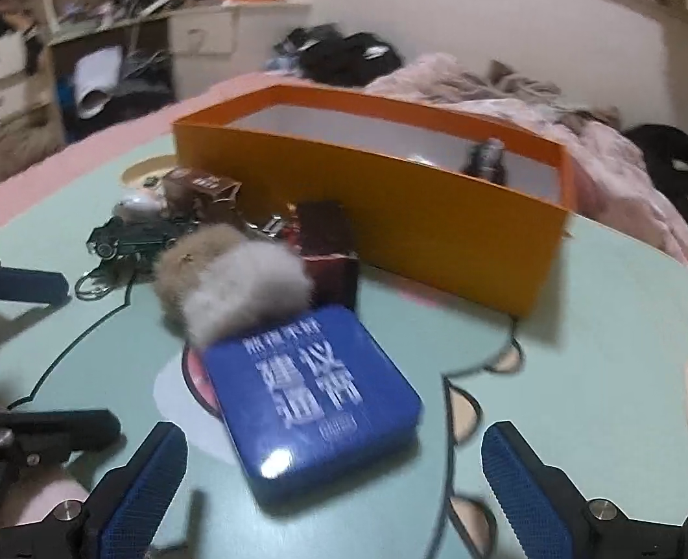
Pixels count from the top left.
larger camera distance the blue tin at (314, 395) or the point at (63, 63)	The point at (63, 63).
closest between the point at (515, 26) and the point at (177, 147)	The point at (177, 147).
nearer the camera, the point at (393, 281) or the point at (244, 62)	The point at (393, 281).
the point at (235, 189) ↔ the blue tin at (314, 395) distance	0.13 metres.
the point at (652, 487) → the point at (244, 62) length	1.55 metres.
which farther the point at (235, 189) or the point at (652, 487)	The point at (235, 189).
